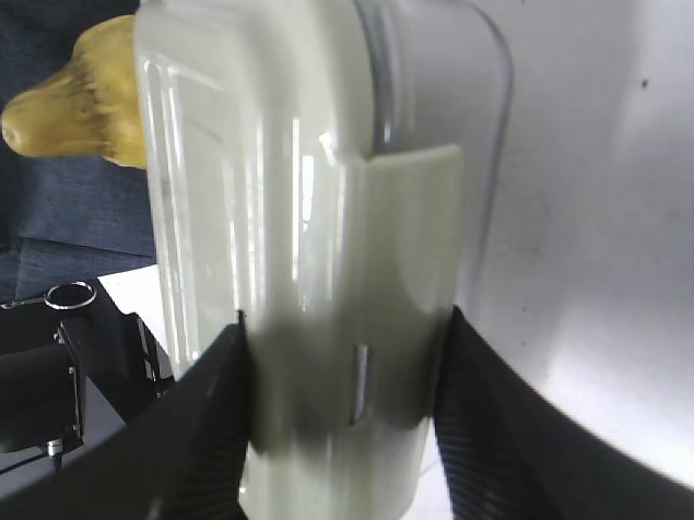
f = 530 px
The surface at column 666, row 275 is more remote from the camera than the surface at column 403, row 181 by 2.2 cm.
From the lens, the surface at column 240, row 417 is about 10.0 cm away.
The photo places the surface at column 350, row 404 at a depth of 10.2 cm.
